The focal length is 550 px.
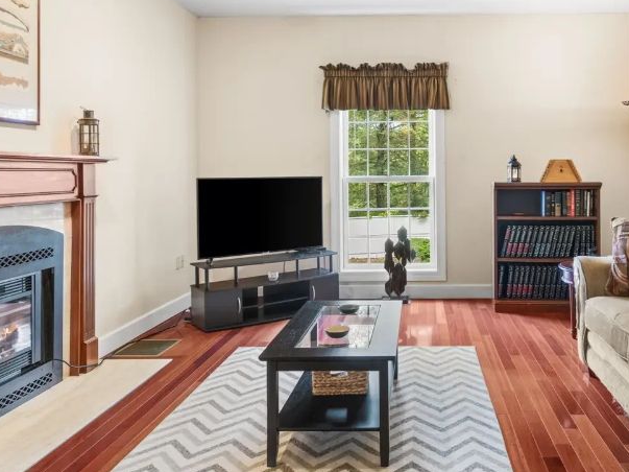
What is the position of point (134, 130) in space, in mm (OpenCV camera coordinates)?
(-1304, -815, 4404)

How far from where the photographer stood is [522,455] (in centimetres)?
238

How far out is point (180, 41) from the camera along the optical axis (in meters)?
5.09

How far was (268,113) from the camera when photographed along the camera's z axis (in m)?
5.39

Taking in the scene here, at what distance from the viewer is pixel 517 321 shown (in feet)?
14.5

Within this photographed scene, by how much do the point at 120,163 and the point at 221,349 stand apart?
1.51 m

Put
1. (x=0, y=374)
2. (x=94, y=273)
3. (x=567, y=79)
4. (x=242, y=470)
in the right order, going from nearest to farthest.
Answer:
1. (x=242, y=470)
2. (x=0, y=374)
3. (x=94, y=273)
4. (x=567, y=79)

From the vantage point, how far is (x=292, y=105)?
5331 millimetres

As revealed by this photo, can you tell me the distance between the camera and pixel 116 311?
4.29m

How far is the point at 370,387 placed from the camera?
116 inches

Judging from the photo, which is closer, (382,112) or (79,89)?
(79,89)

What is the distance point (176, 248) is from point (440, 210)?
2.39 metres

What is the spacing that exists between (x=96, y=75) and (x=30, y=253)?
129cm

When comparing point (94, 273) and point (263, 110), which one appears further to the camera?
point (263, 110)

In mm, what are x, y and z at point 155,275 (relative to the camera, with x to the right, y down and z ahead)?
(-1219, 287, 4815)

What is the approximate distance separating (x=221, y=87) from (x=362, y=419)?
12.5 ft

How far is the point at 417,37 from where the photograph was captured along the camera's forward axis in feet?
16.5

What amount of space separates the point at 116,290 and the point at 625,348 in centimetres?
335

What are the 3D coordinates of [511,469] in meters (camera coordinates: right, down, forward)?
(0.83, 0.96, 2.28)

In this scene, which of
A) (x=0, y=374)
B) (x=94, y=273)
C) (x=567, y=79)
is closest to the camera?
(x=0, y=374)

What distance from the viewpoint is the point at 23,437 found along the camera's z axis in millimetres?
2985

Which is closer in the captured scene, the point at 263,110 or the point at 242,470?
the point at 242,470

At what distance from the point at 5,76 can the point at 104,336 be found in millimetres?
1810
